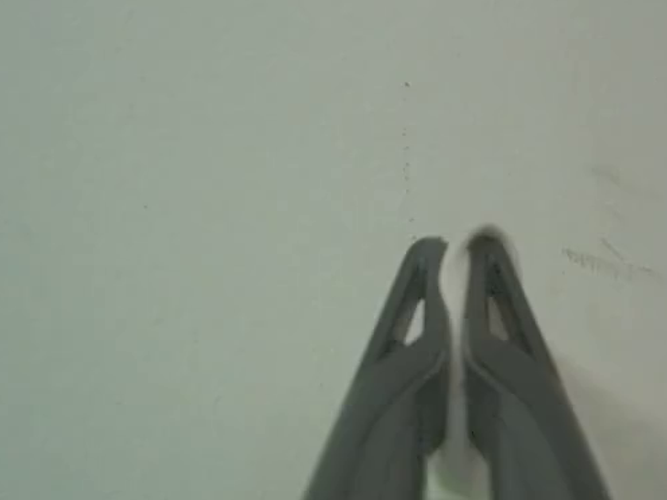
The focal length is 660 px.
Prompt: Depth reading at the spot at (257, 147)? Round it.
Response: 6 inches

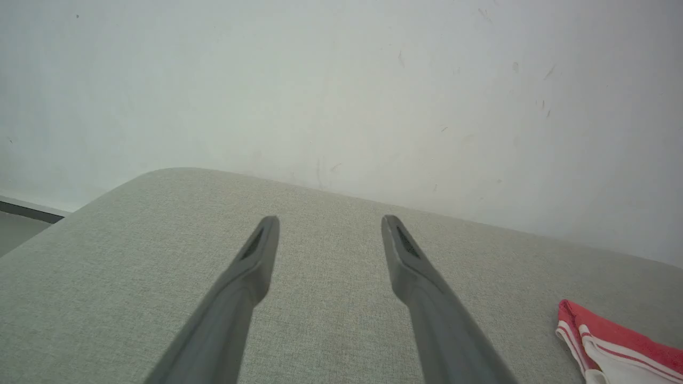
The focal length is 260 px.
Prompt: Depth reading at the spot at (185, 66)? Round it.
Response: 20 inches

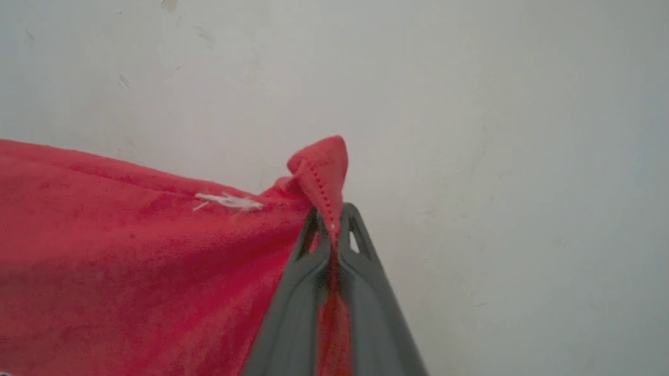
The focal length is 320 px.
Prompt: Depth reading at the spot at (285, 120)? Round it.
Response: 13 inches

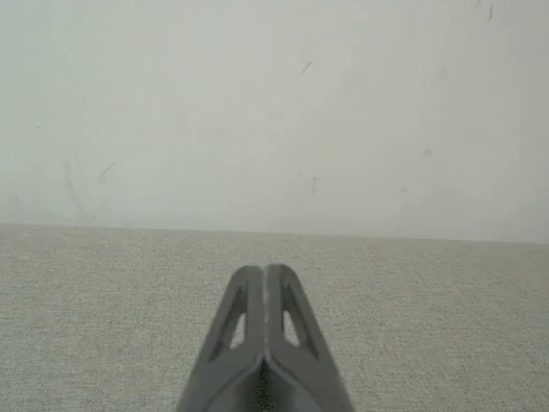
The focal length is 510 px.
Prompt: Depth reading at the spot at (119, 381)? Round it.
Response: 10 inches

